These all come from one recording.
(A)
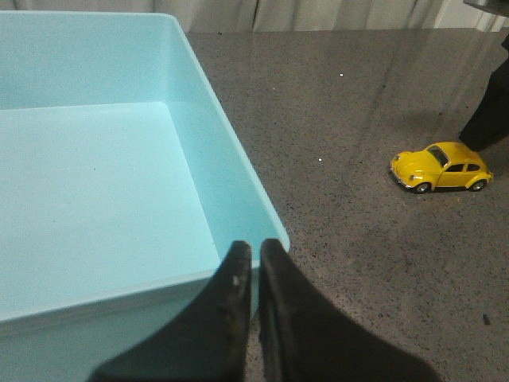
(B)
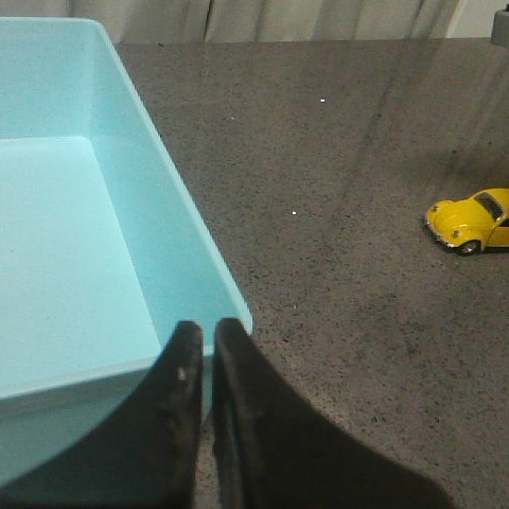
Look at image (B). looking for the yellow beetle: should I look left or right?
right
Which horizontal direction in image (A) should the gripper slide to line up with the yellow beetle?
right
